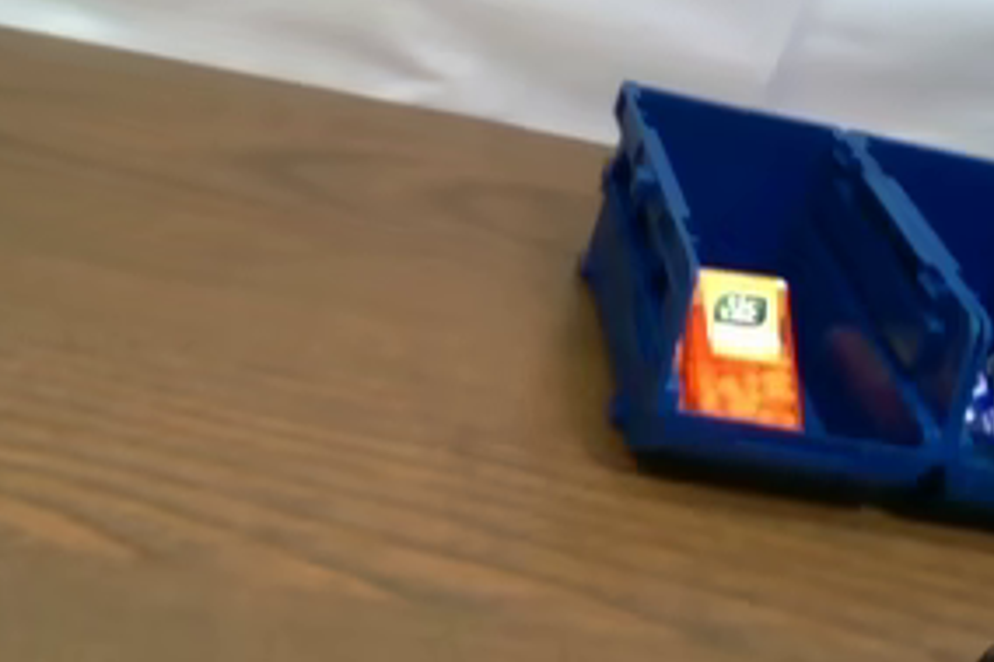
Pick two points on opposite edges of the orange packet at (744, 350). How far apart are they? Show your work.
Actual span ≈ 3.9 cm
Edges: (680, 350), (792, 350)
Apparent span = 792 − 680 = 112 px
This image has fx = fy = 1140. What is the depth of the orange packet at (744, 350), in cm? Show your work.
Distance from the camera = focal length × actual span / apparent span = 1140 × 3.9 / 112 = 39.7 cm
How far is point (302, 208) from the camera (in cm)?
50.4
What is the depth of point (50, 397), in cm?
36.8
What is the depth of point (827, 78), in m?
0.59
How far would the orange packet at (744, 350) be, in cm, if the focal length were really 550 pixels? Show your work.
Distance from the camera = focal length × actual span / apparent span = 550 × 3.9 / 112 = 19.2 cm
